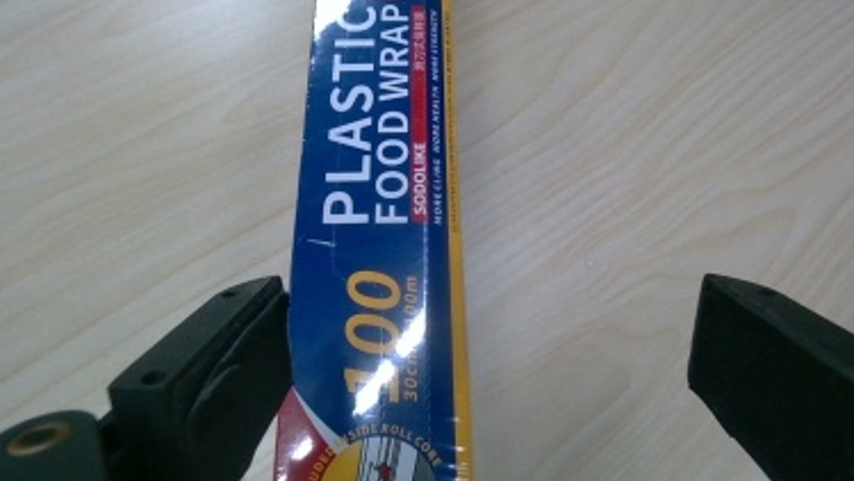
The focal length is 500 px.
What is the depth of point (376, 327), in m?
0.136
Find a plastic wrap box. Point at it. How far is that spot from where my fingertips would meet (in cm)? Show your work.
Where the fingertips would meet: pixel (484, 302), depth: about 11.4 cm
Plastic wrap box: pixel (399, 270), depth: about 14.2 cm
Ahead = object depth - fingertip depth = 14.2 - 11.4 = 2.8 cm
Right of the fingertips: about -2.2 cm
Down from the fingertips: about -0.7 cm
Distance = sqrt(ahead^2 + right^2 + down^2) = sqrt(2.8^2 + (-2.2)^2 + (-0.7)^2) = 3.6 cm
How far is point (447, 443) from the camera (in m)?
0.129
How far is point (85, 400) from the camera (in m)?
0.168
